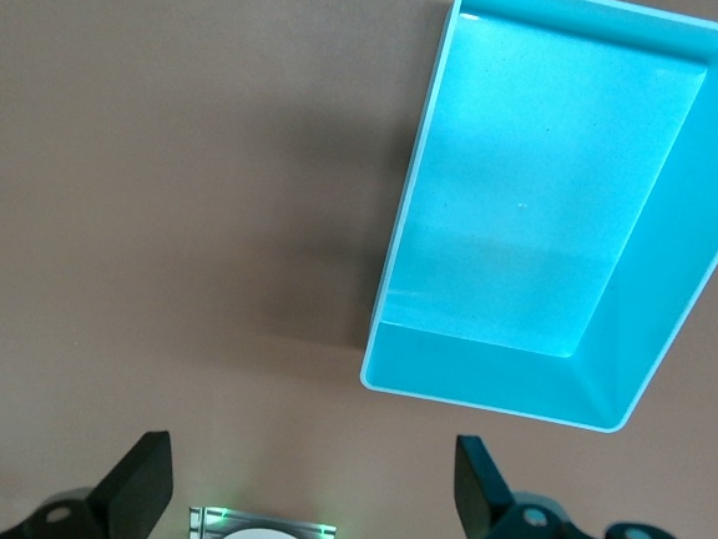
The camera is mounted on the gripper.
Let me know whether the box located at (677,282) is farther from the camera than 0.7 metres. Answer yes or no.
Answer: no
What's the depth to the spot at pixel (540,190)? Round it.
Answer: Around 0.45 metres.
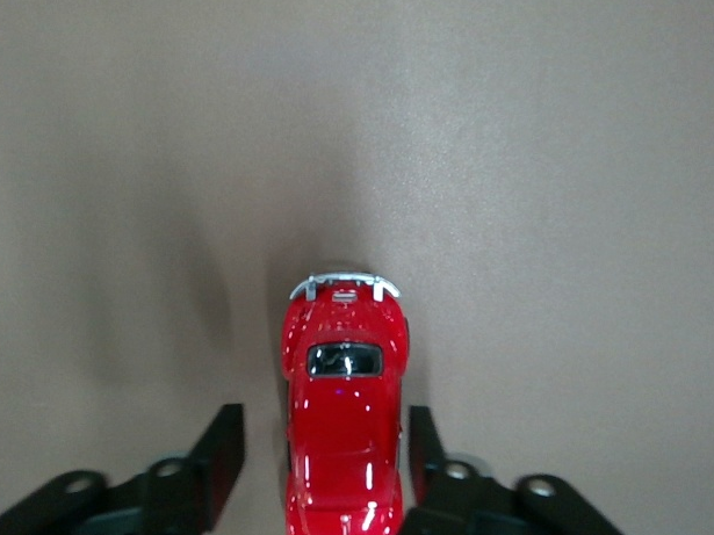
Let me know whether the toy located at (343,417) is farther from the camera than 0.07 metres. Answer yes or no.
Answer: yes
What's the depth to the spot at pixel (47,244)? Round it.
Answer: Around 0.17 metres.
